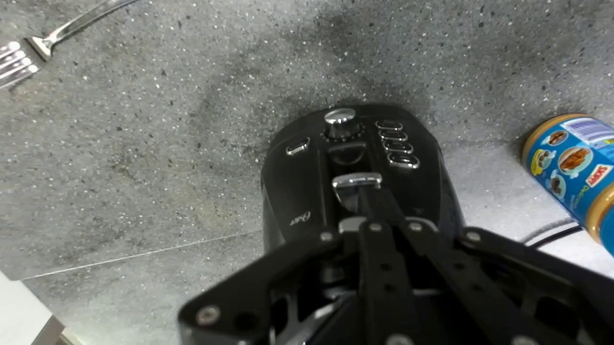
the round knob_width: 0.022 metres
the round knob camera distance: 0.251 metres
